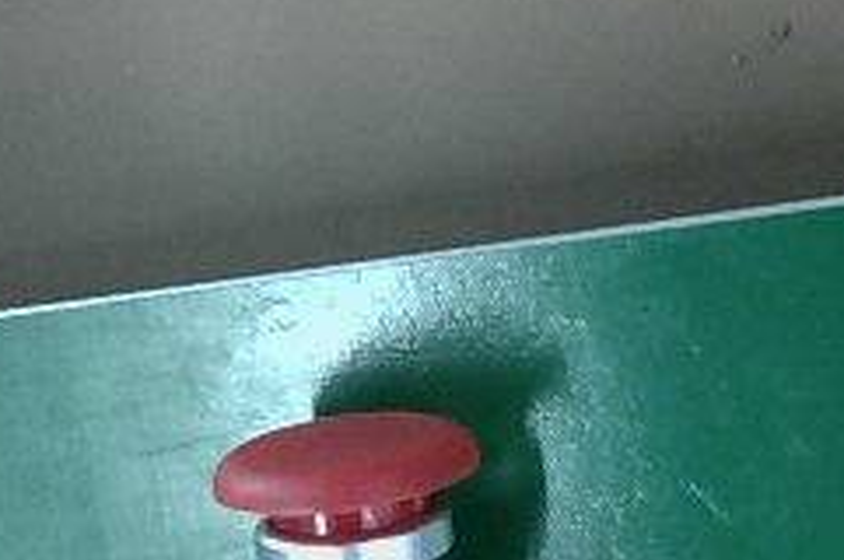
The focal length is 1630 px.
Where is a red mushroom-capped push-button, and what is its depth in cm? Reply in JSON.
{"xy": [351, 477], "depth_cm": 24.3}
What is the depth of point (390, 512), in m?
0.248
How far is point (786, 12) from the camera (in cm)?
30.9
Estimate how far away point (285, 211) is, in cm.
33.5
